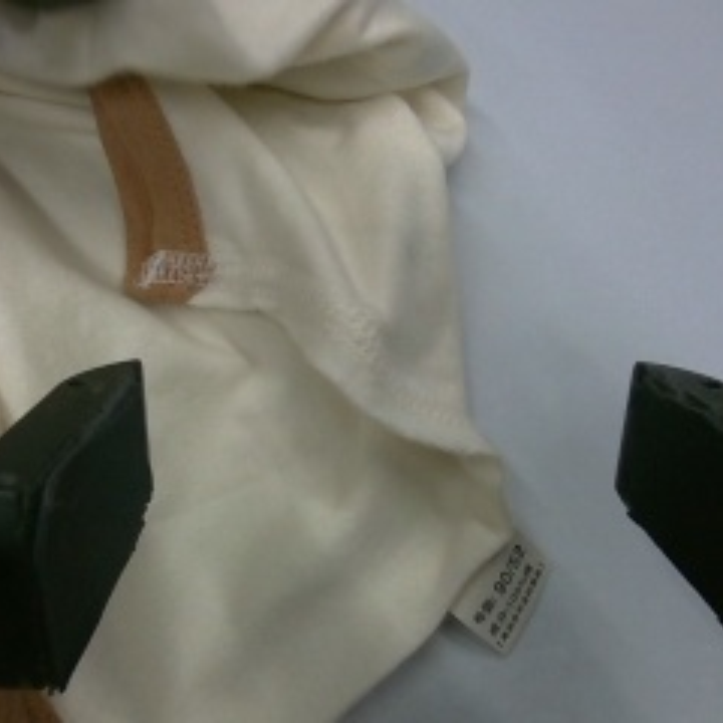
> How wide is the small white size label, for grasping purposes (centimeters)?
Approx. 1.2cm
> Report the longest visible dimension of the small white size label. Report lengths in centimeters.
Approx. 1.9cm
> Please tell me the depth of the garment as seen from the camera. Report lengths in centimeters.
Approx. 10.3cm
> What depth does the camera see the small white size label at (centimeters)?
Approx. 11.9cm
